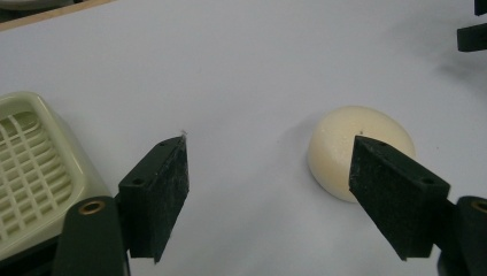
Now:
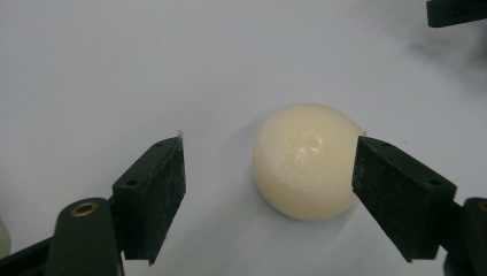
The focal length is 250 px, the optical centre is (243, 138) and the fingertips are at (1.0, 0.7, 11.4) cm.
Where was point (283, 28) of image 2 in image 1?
[325, 46]
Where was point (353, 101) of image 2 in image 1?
[393, 110]
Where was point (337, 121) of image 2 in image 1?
[386, 120]
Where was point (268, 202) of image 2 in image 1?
[323, 188]
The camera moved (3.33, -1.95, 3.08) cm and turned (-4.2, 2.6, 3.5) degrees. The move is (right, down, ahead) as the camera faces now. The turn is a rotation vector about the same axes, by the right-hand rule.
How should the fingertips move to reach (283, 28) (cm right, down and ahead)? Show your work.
Match in image 1: (325, 46)
Lens distortion: small
Corrected for the turn = (325, 46) rotated by (4.2, -2.6, -3.5) degrees = (309, 21)
Disparity in x = 309 - 283 = 26 px
Pixels from centre = 309 - 243 = 66 px
Depth = (focal length · move right - pixels from centre · move ahead) / disparity = (250 · 3.33 - 66 · 3.08) / 26 = (832.5 - 203.28) / 26 = 629.22 / 26 = 24.2 cm
Right of the camera = (x - centre x) · depth / focal length = (283 - 243) · 24.2 / 250 = 3.9 cm
Down from the camera = (y - centre y) · depth / focal length = (28 - 138) · 24.2 / 250 = -10.6 cm
Offset = (right, down, depth) - fingertips = (3.9, -10.6, 24.2) - (1.0, 0.7, 11.4) = (2.9, -11.3, 12.8) cm
Between the fingers? no
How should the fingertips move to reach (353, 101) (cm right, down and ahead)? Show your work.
Match in image 1: (393, 110)
Lens distortion: small, but the point shifts too little to triangulate reliably
Estimated depth ≈ 19.7 cm
Right of the camera = (x - centre x) · depth / focal length = (353 - 243) · 19.7 / 250 = 8.7 cm
Down from the camera = (y - centre y) · depth / focal length = (101 - 138) · 19.7 / 250 = -2.9 cm
Offset = (right, down, depth) - fingertips = (8.7, -2.9, 19.7) - (1.0, 0.7, 11.4) = (7.7, -3.6, 8.3) cm
Between the fingers? no
